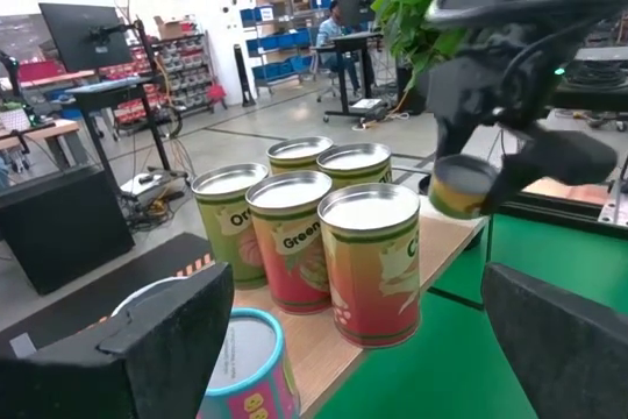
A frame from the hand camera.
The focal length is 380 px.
Scanning upward from the bottom edge of the image, which of the tall can near (357, 163) or the striped can near (250, 390) do you hit last?
A: the striped can B: the tall can
B
In the camera view, which side of the striped can near (250, 390), left or right, faces away from the gripper?
A: right B: left
B
Which direction, as seen by the camera, would carry the striped can near (250, 390) away from the tall can near (357, 163) rather than toward it: right or left?
A: right B: left
B
If a loop walks image rows from top to bottom, which of the tall can near (357, 163) or the striped can near (250, 390) does it hit last?
A: the striped can B: the tall can
A
